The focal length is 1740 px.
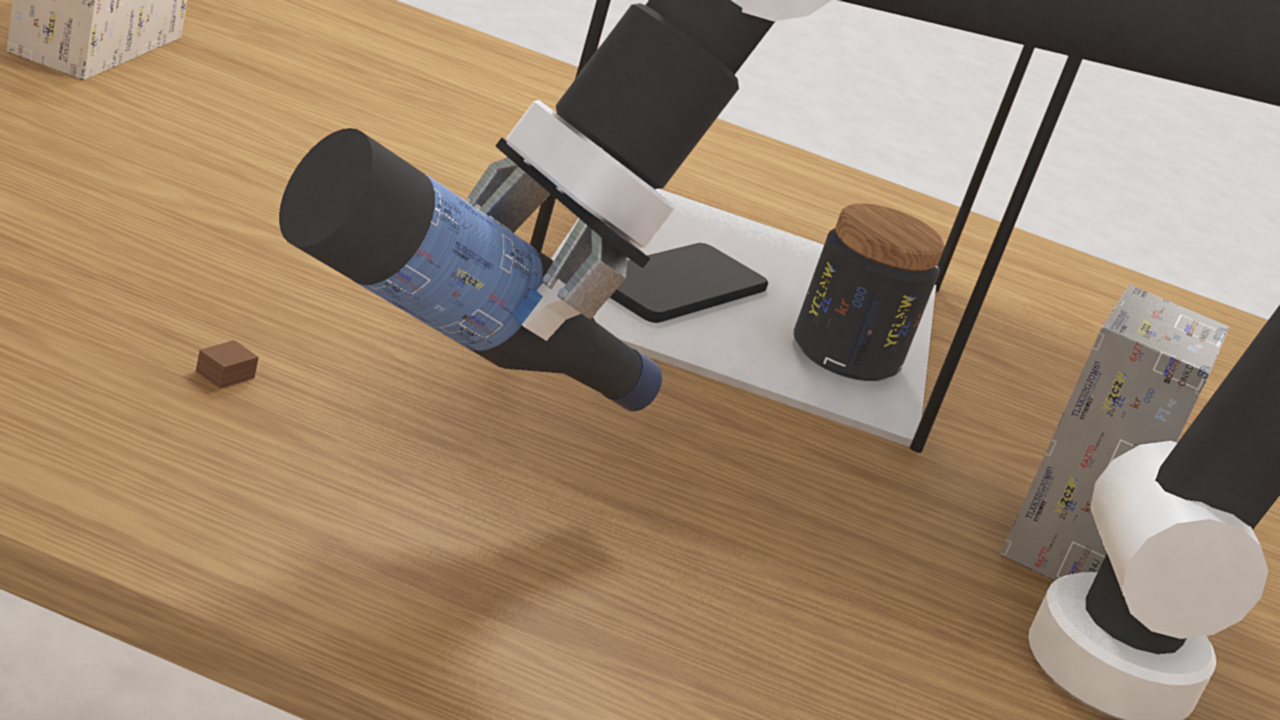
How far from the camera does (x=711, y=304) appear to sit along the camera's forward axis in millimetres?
1215

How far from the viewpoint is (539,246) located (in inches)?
44.00

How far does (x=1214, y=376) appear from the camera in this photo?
1384 millimetres

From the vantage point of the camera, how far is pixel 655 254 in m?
1.254

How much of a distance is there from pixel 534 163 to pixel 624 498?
0.223 m

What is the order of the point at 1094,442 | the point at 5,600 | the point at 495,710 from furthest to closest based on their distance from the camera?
1. the point at 5,600
2. the point at 1094,442
3. the point at 495,710

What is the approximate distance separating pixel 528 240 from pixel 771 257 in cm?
19.9

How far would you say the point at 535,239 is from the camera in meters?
1.115

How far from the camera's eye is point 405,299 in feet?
2.655

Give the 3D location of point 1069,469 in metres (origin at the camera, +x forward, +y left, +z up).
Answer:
(1.001, -0.247, -0.063)

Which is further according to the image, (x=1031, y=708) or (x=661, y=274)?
(x=661, y=274)

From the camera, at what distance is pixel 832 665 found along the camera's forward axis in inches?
34.99

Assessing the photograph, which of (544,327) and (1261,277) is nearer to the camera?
(544,327)

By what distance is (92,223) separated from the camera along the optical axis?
42.81 inches

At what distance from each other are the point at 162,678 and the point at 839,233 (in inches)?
37.57

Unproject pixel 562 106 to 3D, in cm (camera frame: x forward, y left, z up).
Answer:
(83.6, 3.7, 12.2)

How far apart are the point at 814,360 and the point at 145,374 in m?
0.453
